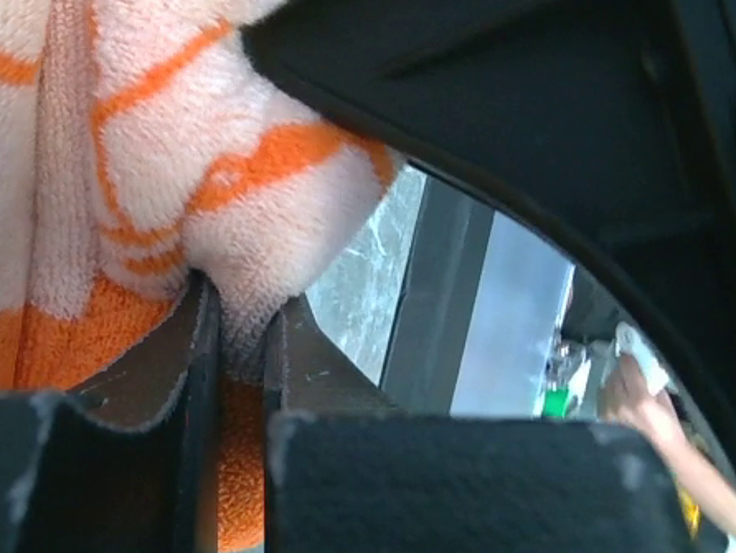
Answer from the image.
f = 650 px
[request] Could you estimate how far the towel at x=20, y=126 is from the fingertips of the gripper in inches?
[reply] ~2.4 inches.
